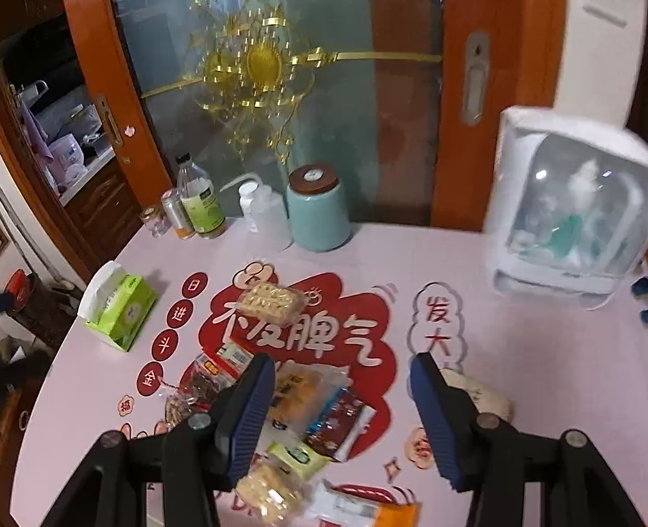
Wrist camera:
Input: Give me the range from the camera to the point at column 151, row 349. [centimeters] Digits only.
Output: 48.7
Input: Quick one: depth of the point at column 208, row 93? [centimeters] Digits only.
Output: 53.3
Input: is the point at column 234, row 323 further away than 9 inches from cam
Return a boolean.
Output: True
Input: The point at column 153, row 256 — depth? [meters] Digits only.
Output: 0.660
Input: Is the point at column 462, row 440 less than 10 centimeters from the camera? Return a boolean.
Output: True
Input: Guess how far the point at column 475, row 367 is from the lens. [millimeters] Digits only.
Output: 397
